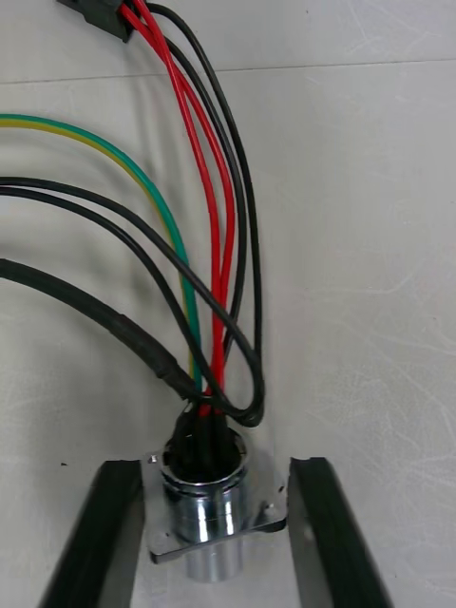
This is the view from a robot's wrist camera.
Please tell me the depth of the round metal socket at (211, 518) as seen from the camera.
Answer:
roughly 9.0 cm
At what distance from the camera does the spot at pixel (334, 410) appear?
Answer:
roughly 10.8 cm
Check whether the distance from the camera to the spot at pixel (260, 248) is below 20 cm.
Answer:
yes
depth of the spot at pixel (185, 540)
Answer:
roughly 9.0 cm
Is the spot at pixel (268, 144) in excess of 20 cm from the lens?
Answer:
no
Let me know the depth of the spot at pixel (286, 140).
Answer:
roughly 10.8 cm
